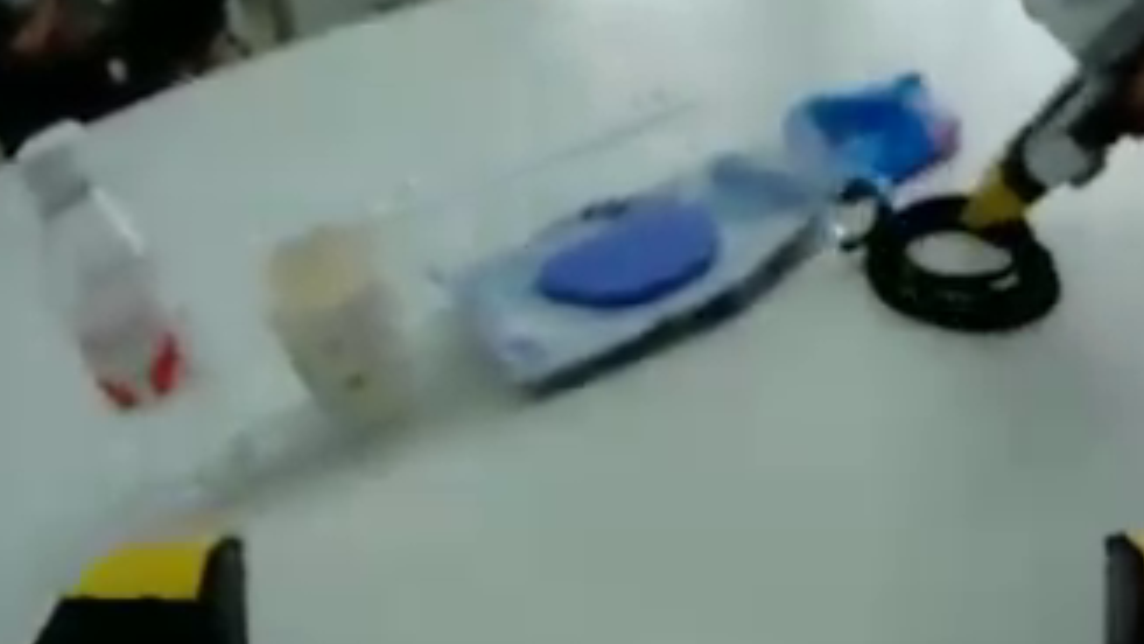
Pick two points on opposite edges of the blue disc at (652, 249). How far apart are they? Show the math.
Real span ≈ 10.4 cm
Opposite edges: (535, 283), (717, 231)
Apparent span = √((717 − 535)² + (283 − 231)²) = 189 px
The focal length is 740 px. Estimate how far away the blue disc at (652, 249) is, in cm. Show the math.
Distance = focal length × real span / apparent span = 740 × 10.4 / 189 = 40.7 cm
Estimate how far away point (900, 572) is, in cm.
23.8
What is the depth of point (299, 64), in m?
0.816
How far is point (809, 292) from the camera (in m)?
0.383
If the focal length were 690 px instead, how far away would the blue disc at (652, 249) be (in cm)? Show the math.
Distance = focal length × real span / apparent span = 690 × 10.4 / 189 = 38.0 cm
